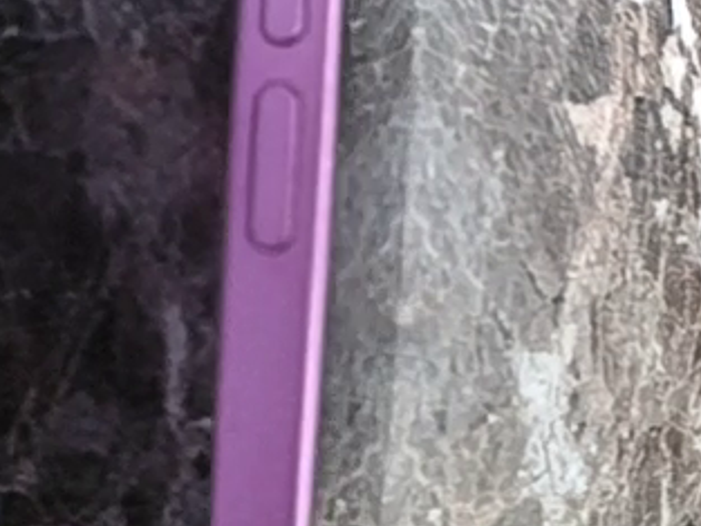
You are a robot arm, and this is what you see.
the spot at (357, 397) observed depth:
12.4 cm
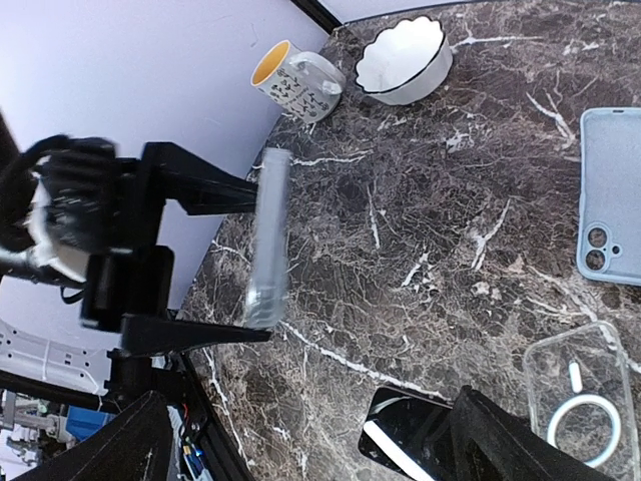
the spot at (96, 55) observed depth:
45.6 cm
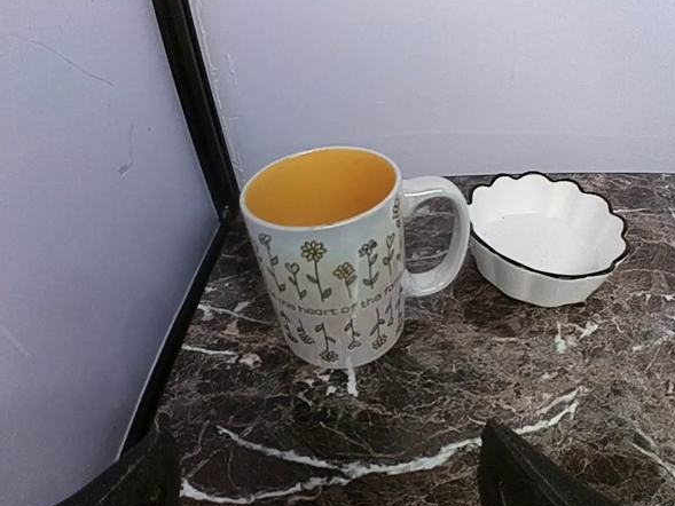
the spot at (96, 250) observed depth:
26.5 cm
